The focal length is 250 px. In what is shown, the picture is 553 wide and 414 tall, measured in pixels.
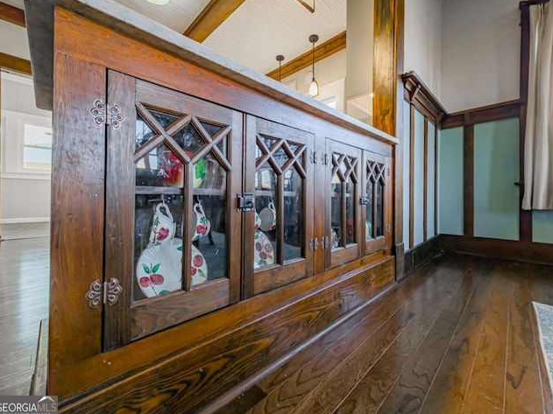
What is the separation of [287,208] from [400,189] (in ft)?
4.12

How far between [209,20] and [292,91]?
320 cm

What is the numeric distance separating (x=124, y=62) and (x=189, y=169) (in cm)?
30

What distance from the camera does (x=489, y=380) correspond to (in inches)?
35.5

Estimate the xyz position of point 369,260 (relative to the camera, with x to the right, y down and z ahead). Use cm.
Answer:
(61, 35, 163)

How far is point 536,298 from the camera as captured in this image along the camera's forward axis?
5.36ft

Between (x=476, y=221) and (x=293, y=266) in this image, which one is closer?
(x=293, y=266)

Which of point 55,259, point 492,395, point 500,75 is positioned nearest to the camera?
point 55,259

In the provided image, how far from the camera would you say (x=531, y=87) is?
2556 mm

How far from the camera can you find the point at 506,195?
277 centimetres

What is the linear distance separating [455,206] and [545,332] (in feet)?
7.01

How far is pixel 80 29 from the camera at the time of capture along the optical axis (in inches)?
21.8

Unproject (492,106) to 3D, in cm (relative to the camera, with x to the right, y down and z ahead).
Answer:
(241, -112, 277)

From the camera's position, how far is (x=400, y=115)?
2.01m

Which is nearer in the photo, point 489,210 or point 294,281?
point 294,281

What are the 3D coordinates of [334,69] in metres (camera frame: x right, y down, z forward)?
(0.95, -2.27, 4.09)

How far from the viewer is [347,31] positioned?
2.56 m

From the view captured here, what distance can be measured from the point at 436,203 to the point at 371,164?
76.0 inches

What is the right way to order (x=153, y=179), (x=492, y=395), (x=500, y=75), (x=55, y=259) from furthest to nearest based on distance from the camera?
(x=500, y=75) > (x=492, y=395) > (x=153, y=179) > (x=55, y=259)

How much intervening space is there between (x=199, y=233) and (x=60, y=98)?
18.7 inches

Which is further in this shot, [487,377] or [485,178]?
[485,178]

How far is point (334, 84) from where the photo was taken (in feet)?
13.3

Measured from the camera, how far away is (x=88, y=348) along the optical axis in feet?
1.83
